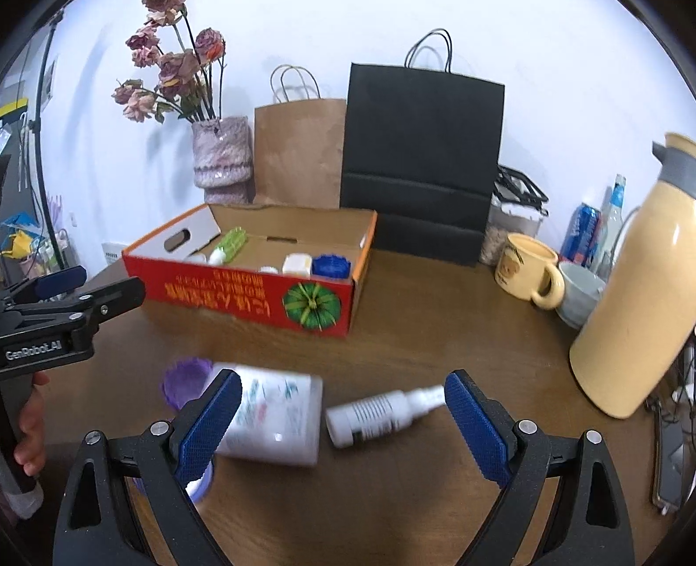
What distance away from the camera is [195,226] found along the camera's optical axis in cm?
41.4

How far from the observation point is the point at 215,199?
1.618 ft

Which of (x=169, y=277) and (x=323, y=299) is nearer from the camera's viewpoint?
(x=323, y=299)

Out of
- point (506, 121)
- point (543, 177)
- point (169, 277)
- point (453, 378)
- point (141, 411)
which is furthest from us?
point (543, 177)

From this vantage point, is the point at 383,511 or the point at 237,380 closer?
the point at 237,380

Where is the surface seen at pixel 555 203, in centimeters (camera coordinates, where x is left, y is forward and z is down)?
(-43.9, 42.8, -17.3)

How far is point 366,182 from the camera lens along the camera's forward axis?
41.4 cm

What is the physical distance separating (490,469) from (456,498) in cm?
11.9

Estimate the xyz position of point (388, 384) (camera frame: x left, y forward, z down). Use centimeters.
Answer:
(-3.6, 22.2, 8.8)

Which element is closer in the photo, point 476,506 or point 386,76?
point 476,506

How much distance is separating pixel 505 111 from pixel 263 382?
571 millimetres

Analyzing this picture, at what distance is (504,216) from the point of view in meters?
0.381

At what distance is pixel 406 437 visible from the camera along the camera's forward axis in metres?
0.177

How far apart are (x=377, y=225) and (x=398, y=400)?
319mm

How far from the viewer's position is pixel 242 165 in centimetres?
48.0

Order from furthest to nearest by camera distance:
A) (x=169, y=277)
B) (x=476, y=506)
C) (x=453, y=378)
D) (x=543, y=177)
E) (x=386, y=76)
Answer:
(x=543, y=177)
(x=386, y=76)
(x=169, y=277)
(x=476, y=506)
(x=453, y=378)

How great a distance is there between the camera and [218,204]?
44.8 cm

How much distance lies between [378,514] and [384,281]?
0.290 m

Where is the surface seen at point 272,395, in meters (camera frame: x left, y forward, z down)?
(0.049, 0.160, 0.073)

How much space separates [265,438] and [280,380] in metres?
0.045

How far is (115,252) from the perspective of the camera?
831 millimetres

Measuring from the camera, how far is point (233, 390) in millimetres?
98

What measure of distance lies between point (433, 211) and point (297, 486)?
1.326 ft
